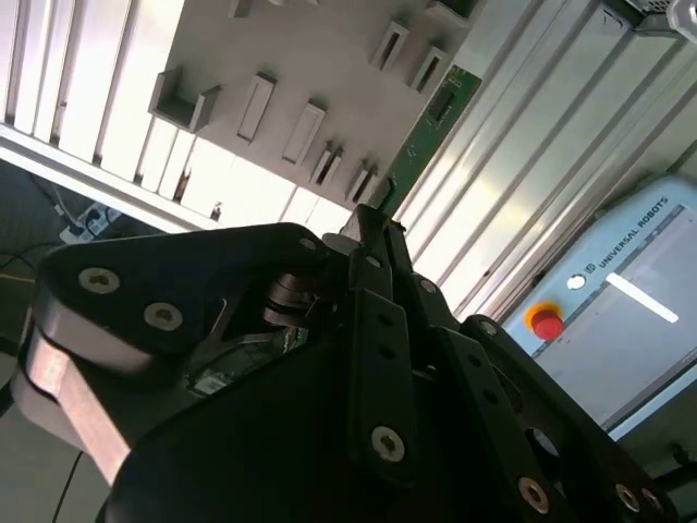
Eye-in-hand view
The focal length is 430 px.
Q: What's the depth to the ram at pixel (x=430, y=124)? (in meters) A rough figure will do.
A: 0.17 m.
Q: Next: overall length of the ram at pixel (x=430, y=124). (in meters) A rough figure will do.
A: 0.06 m.
